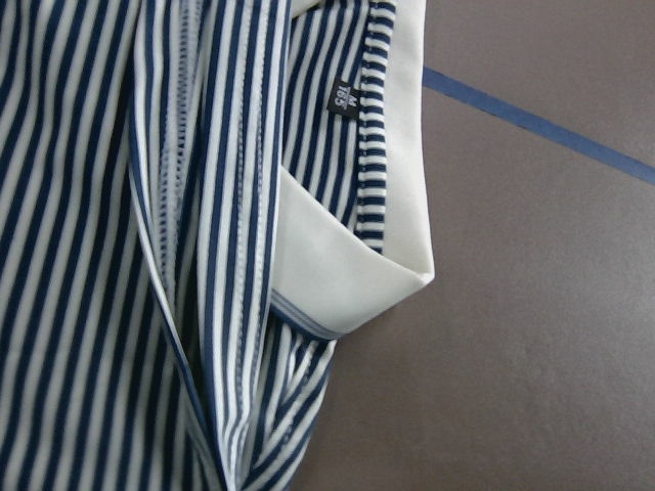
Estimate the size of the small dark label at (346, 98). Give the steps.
Physical size ≈ 1.2 cm
Endpoints: (331, 95), (359, 102)
Apparent size = √((359 - 331)² + (102 - 95)²) = 29 px
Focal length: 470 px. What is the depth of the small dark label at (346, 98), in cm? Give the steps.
Depth = focal length × physical size / apparent size = 470 × 1.2 / 29 = 19.4 cm
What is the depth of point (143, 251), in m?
0.151
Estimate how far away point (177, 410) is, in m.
0.148
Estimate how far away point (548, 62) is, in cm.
25.0
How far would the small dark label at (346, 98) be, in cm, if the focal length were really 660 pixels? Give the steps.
Depth = focal length × physical size / apparent size = 660 × 1.2 / 29 = 27.3 cm
